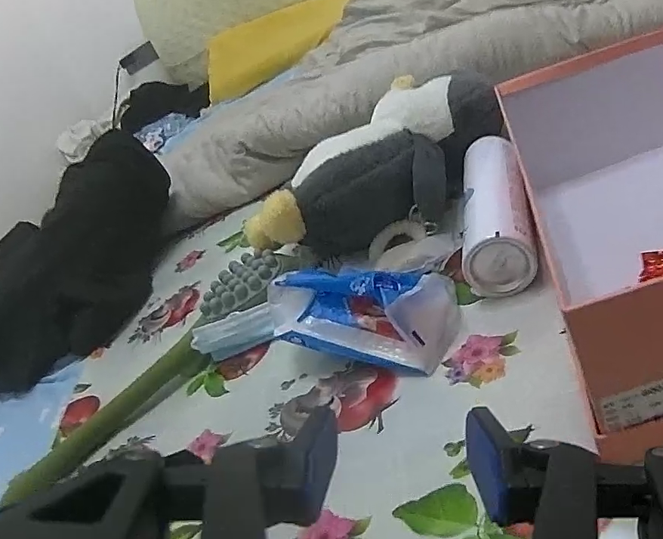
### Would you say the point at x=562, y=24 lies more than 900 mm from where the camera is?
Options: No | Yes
No

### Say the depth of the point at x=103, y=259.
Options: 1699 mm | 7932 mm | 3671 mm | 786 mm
786 mm

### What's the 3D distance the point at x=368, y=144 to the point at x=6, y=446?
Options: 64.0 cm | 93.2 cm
64.0 cm

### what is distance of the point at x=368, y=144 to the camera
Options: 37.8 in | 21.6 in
21.6 in

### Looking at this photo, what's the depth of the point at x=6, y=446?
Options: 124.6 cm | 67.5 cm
67.5 cm

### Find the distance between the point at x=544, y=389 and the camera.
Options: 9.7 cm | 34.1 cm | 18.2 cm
34.1 cm

